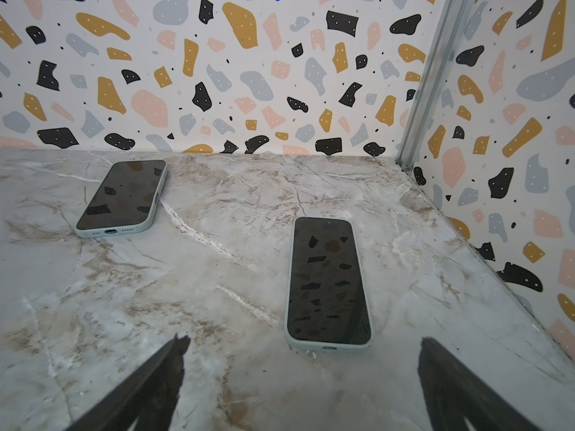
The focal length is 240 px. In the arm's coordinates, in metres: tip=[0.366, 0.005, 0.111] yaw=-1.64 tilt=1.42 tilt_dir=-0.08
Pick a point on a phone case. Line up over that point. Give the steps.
Phone case: pixel (298, 344)
Where the gripper would land: below the image
Error right in the image ≈ 0.005 m
Error up in the image ≈ 0.052 m
Image right, in the arm's axes = (cos(yaw), sin(yaw)) = (cos(-1.64), sin(-1.64)) = (-0.069, -0.998)
Image up, in the arm's axes = (-sin(yaw), cos(yaw)) = (0.998, -0.069)
Move = error right × image right + error up × image up = 0.005 × (-0.069, -0.998) + 0.052 × (0.998, -0.069) = (0.052, -0.009) m
Target = tip + move = (0.366, 0.005) + (0.052, -0.009) = (0.418, -0.004) m
Length of the move = √(0.052² + (-0.009)²) = 0.053 m
Lined up to begin with (within 0.02 m)? 0.053 ≥ 0.02, so no
